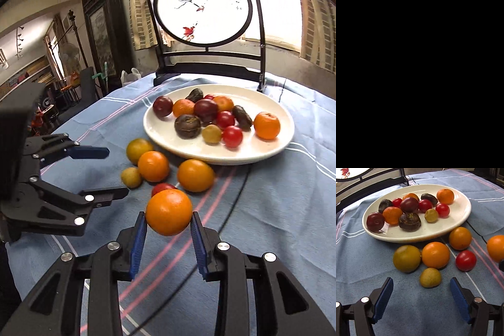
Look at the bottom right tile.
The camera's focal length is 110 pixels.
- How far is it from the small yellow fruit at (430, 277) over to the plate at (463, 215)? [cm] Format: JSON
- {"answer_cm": 13.5}
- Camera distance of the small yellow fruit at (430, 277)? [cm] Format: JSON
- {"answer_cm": 12.3}
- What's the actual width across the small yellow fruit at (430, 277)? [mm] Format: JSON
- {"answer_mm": 28}
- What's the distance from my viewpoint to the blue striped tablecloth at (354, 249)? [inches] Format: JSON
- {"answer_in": 7.7}
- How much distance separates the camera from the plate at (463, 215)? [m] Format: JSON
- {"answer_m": 0.180}
